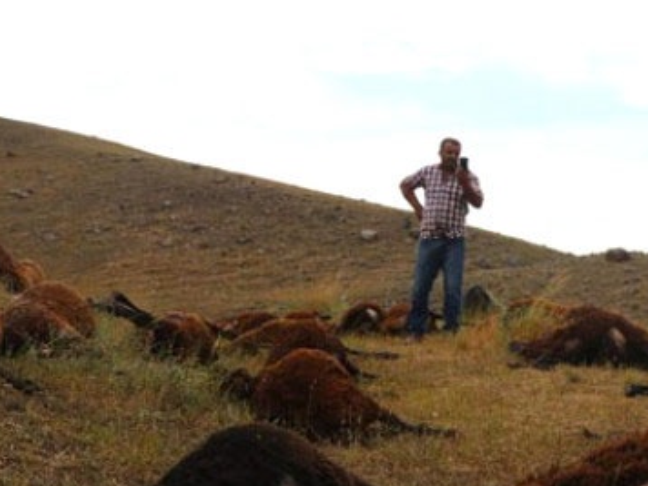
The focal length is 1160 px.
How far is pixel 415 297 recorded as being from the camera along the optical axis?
11.1 metres

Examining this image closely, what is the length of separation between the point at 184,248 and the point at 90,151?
10456mm

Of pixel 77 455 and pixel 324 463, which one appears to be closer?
pixel 324 463

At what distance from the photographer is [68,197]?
26.6 metres

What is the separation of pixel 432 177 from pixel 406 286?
7.12m

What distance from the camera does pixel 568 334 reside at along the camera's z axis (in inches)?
364

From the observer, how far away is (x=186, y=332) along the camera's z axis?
7776 millimetres

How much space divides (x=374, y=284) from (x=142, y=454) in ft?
46.3

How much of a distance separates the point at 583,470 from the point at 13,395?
2.71 m

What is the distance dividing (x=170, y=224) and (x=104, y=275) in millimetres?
3831

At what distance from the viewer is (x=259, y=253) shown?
22338mm

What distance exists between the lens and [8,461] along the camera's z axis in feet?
13.5

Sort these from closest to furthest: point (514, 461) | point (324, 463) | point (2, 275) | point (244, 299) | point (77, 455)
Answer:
point (324, 463), point (77, 455), point (514, 461), point (2, 275), point (244, 299)

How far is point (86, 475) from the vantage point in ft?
13.7

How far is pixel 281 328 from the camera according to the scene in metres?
8.14

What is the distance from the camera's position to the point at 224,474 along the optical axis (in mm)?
3285

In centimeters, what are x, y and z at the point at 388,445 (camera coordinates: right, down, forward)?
(30, 95, 547)

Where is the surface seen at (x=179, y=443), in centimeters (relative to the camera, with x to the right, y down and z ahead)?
(-61, 85, 504)

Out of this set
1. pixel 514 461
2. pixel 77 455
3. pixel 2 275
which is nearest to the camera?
pixel 77 455

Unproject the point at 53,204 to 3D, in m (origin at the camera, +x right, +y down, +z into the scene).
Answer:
(-5.92, -0.84, 26.12)

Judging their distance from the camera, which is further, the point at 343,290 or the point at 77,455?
the point at 343,290

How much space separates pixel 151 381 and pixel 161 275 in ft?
48.1

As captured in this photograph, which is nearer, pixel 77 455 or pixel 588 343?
pixel 77 455
